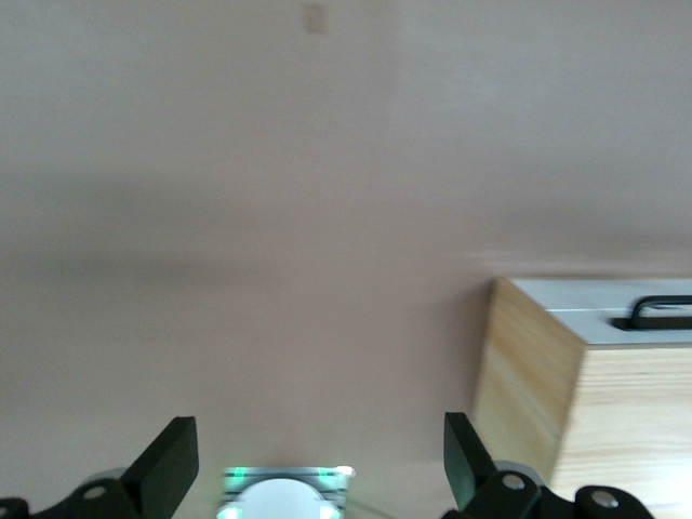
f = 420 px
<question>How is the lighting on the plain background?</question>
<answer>It is dim and uneven, with soft shadows.</answer>
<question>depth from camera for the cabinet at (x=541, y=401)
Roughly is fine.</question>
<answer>~48 centimeters</answer>
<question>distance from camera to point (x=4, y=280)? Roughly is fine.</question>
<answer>~52 centimeters</answer>
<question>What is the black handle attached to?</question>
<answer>the wooden box's grey panel</answer>
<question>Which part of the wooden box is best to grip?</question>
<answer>handle</answer>
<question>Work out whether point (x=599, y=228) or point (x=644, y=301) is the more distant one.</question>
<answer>Point (x=599, y=228)</answer>
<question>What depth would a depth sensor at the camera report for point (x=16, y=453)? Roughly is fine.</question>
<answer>~61 centimeters</answer>
